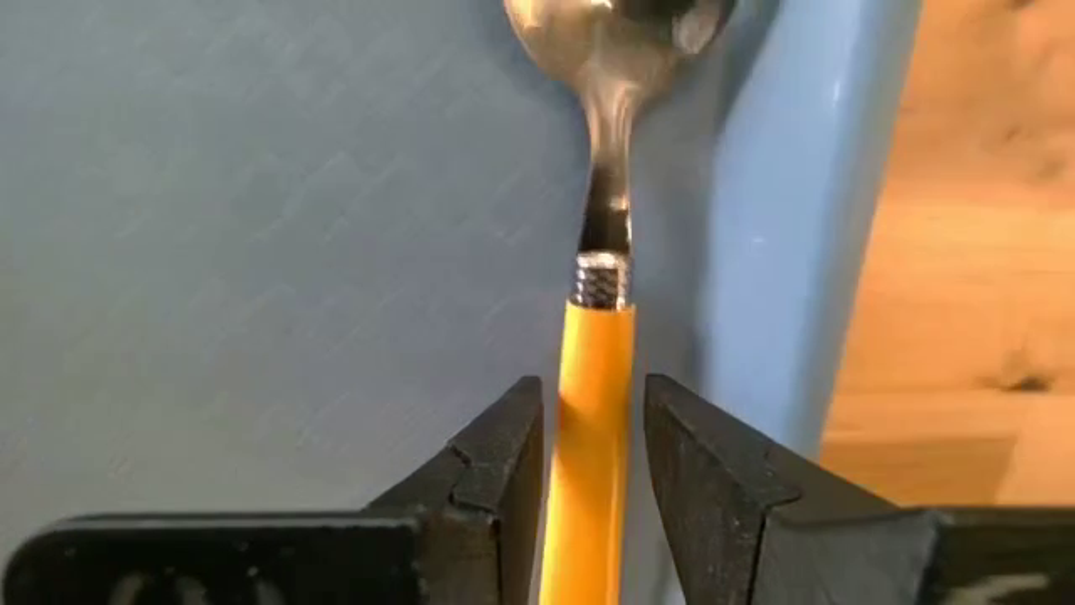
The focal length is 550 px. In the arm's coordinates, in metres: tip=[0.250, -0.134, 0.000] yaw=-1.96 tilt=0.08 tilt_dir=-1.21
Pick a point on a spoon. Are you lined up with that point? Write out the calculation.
Spoon: at (597, 336)
Where the gripper would land: (600, 397)
Offset right in the image ≈ -0.002 m
Offset up in the image ≈ 0.014 m
Image right, in the arm's axes = (cos(yaw), sin(yaw)) = (cos(-1.96), sin(-1.96)) = (-0.379, -0.925)
Image up, in the arm's axes = (-sin(yaw), cos(yaw)) = (0.925, -0.379)
Move = offset right × image right + offset up × image up = -0.002 × (-0.379, -0.925) + 0.014 × (0.925, -0.379) = (0.014, -0.003) m
New position = tip + move = (0.250, -0.134) + (0.014, -0.003) = (0.264, -0.137) m
Length of the move = √(0.014² + (-0.003)²) = 0.014 m
Lined up (within 0.02 m)? 0.014 < 0.02, so yes
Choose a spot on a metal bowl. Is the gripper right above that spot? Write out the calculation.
Metal bowl: at (615, 26)
Where the gripper would land: (600, 397)
Offset right in the image ≈ 0.001 m
Offset up in the image ≈ 0.067 m
Image right, in the arm's axes = (cos(yaw), sin(yaw)) = (cos(-1.96), sin(-1.96)) = (-0.379, -0.925)
Image up, in the arm's axes = (-sin(yaw), cos(yaw)) = (0.925, -0.379)
Move = offset right × image right + offset up × image up = 0.001 × (-0.379, -0.925) + 0.067 × (0.925, -0.379) = (0.062, -0.026) m
New position = tip + move = (0.250, -0.134) + (0.062, -0.026) = (0.312, -0.160) m
Length of the move = √(0.062² + (-0.026)²) = 0.067 m
Lined up (within 0.02 m)? 0.067 ≥ 0.02, so no
